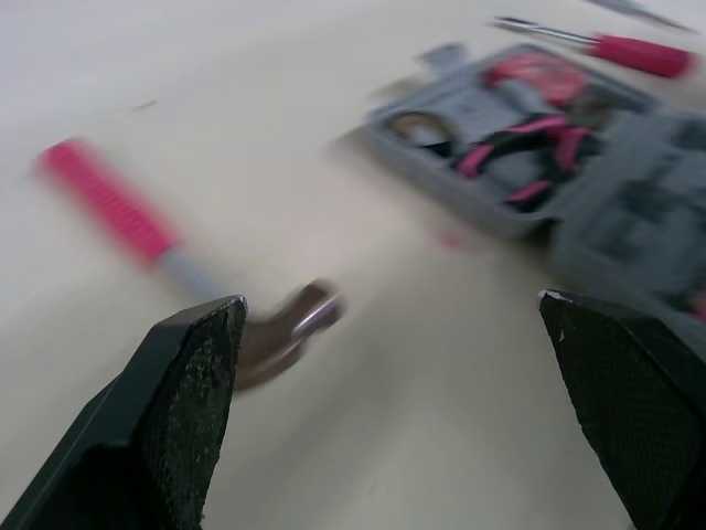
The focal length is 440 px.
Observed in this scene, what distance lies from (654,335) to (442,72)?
0.858 ft

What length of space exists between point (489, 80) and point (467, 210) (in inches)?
5.12

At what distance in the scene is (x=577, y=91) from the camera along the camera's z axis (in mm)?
307

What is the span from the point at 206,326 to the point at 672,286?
0.695 feet

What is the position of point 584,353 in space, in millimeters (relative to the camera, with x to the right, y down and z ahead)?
(44, 18, 85)

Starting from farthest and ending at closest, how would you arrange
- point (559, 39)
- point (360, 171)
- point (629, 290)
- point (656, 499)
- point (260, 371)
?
1. point (559, 39)
2. point (360, 171)
3. point (629, 290)
4. point (260, 371)
5. point (656, 499)

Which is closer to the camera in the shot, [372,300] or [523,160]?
[372,300]

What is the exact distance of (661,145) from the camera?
10.53 inches

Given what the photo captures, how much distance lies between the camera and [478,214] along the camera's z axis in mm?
220

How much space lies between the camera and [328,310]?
0.561ft

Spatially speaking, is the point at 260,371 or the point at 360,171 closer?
the point at 260,371

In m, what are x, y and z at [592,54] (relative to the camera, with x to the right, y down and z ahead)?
(0.213, -0.193, 0.396)

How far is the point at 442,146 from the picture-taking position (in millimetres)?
242

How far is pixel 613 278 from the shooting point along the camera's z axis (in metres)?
0.187

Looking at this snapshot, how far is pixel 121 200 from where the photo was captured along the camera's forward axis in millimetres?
194

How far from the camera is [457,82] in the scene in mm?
285

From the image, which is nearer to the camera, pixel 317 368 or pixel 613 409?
pixel 613 409

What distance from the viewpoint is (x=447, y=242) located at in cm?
20.6

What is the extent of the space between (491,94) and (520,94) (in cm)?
2.0

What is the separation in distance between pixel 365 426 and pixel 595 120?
0.249 meters

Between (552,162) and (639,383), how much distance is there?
0.662ft

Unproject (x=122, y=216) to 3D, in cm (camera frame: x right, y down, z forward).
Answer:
(-10.5, -2.1, 18.8)

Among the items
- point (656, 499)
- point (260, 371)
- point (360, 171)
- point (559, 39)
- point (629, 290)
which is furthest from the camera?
point (559, 39)
